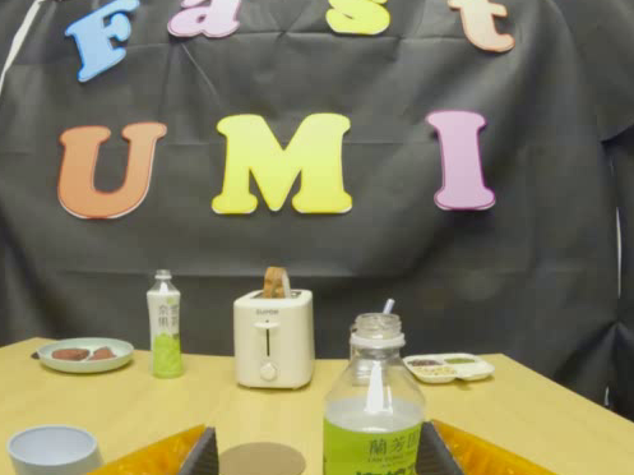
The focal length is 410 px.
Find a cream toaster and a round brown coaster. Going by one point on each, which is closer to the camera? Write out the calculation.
Cream toaster: pixel (274, 355), depth ≈ 65.2 cm
Round brown coaster: pixel (257, 464), depth ≈ 39.3 cm
Depths: 39.3 < 65.2
Answer: round brown coaster
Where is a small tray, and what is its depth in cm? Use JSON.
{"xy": [439, 368], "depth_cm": 74.1}
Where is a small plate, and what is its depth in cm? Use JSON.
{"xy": [115, 361], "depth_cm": 70.4}
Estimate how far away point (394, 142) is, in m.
0.96
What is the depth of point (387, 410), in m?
0.20
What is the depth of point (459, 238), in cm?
93.6
